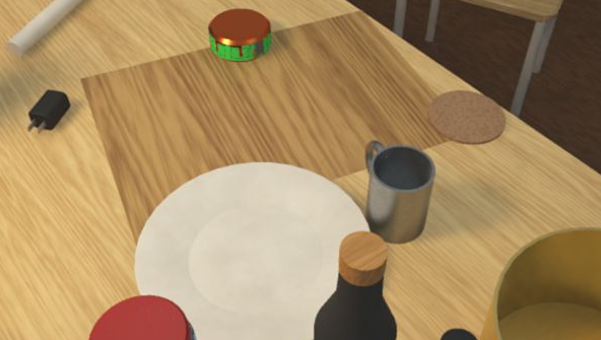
The can near 240,35 sits 899 millimeters from the camera.
From where the picture was taken, the bottle near 355,327 is about 445 millimeters away.
The camera is separated from the plate near 248,254 by 690 millimeters.
The straight-line distance between the can near 240,35 and the plate near 248,254 is 340 millimeters.
